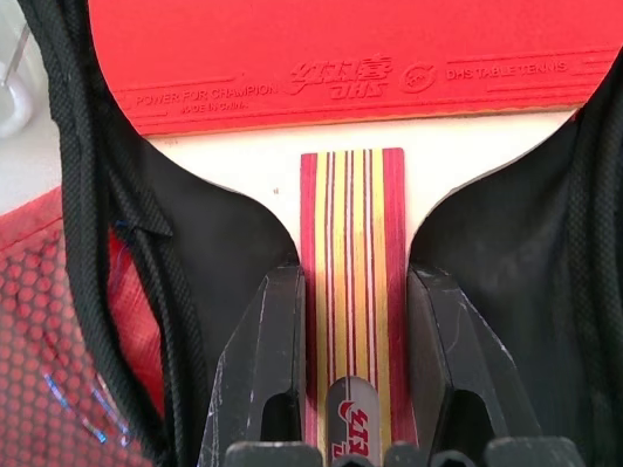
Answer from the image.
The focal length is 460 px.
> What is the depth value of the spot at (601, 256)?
Approximately 0.110 metres.
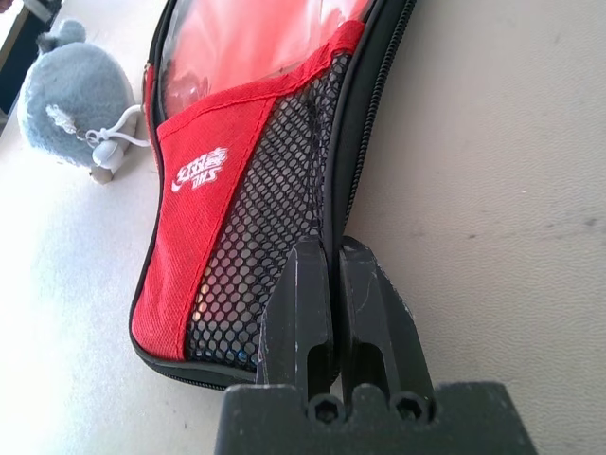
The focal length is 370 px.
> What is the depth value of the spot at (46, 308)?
Approximately 0.284 metres.
